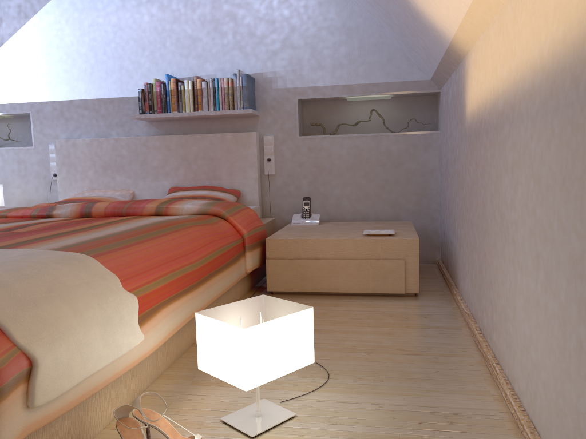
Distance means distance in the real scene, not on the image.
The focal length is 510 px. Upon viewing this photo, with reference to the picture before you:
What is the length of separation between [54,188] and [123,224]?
7.25 ft

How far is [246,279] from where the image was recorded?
2.98 m

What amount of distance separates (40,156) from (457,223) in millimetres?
3323

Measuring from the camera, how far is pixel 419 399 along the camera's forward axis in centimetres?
160

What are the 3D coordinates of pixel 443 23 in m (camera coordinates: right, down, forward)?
(0.68, -0.89, 2.29)

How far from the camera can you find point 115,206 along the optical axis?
2875 millimetres

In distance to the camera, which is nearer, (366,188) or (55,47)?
(366,188)

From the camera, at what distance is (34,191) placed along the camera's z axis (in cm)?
420

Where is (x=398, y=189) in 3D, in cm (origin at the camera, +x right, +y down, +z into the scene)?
(76, -22, 367)

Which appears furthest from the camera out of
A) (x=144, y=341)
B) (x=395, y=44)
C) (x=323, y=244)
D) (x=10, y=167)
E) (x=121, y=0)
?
(x=10, y=167)

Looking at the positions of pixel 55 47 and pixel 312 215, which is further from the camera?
pixel 55 47

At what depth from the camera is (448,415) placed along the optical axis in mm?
1492

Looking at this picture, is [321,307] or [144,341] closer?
[144,341]

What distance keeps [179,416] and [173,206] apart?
58.8 inches

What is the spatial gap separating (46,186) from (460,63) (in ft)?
10.9

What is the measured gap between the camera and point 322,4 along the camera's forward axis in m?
3.62

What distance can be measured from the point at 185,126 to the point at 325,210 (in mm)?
1255

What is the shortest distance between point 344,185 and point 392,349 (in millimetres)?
1873

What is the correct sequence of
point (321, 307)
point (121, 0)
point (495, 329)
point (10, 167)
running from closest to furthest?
point (495, 329) < point (321, 307) < point (121, 0) < point (10, 167)

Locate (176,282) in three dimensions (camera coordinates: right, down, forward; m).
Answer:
(-0.42, 0.23, 1.85)

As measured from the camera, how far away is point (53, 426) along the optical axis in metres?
1.25

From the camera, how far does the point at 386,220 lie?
3707 mm

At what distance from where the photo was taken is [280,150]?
3.79m
